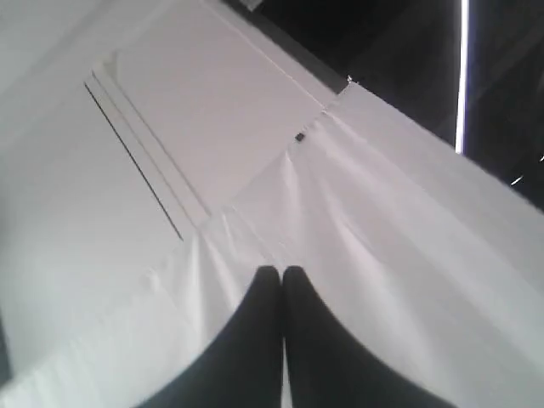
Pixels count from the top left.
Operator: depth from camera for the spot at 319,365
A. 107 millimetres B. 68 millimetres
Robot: B
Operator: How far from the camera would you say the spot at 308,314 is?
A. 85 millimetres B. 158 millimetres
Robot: A
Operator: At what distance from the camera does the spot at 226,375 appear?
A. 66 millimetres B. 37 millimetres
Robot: A
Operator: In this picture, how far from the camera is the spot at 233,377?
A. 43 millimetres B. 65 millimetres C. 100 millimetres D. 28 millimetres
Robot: B
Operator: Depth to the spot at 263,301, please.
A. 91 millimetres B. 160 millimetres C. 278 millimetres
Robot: A
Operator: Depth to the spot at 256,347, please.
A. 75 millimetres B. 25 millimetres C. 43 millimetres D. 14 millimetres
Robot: A
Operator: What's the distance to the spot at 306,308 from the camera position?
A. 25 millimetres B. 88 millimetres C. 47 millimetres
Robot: B
